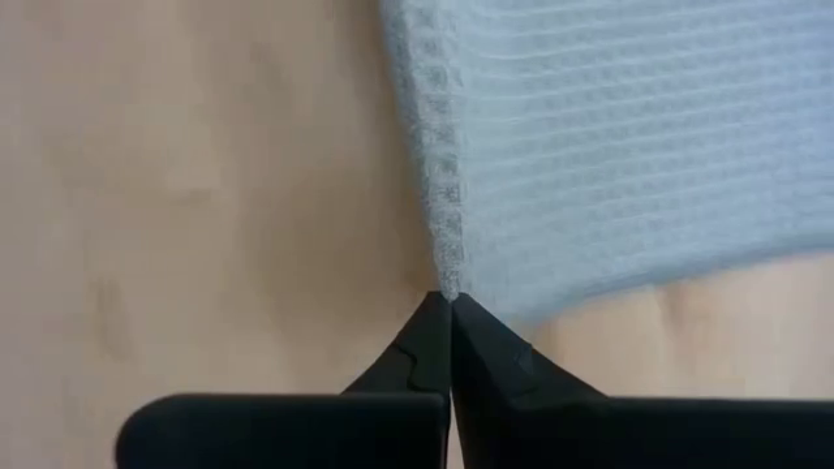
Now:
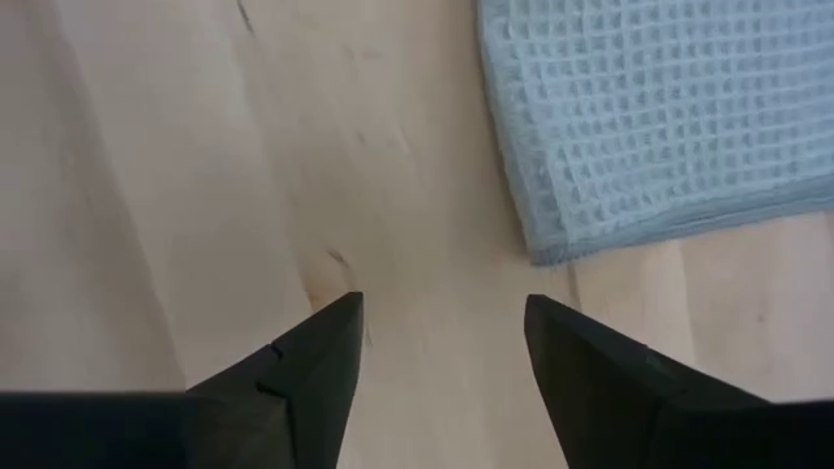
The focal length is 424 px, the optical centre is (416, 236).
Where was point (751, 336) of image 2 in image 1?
out of view
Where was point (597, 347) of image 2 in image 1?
on the gripper
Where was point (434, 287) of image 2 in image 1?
[761, 258]
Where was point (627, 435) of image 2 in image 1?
on the gripper
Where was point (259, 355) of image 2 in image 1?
on the gripper
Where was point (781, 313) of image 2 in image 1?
out of view
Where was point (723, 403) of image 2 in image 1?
on the gripper
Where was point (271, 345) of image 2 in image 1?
on the gripper
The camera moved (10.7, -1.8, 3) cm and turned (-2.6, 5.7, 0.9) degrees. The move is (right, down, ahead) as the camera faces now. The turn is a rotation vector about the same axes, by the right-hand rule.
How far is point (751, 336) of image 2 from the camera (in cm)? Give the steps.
Same point in image 1: out of view, so can't triangulate
Depth ≈ 16.9 cm
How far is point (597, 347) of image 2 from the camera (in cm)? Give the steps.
Same point in image 1: it moves with the camera, so can't triangulate
Depth ≈ 7.8 cm
